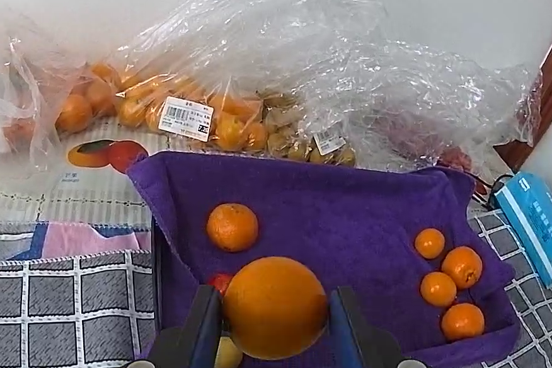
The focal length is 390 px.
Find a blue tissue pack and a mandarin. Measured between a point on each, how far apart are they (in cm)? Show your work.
Blue tissue pack: at (537, 221), depth ≈ 42.1 cm
Mandarin: at (232, 227), depth ≈ 30.4 cm
Gap across the image ≈ 37.7 cm
Depth gap = 42.1 - 30.4 = 11.7 cm
Distance = sqrt(gap across the image^2 + depth gap^2) = sqrt(37.7^2 + 11.7^2) = 39.5 cm
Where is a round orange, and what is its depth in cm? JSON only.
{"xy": [275, 307], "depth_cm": 11.1}
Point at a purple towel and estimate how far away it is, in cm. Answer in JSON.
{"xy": [345, 215], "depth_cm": 39.3}
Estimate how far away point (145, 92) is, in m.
0.384
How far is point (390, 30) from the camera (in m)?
0.482
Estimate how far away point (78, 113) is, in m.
0.359
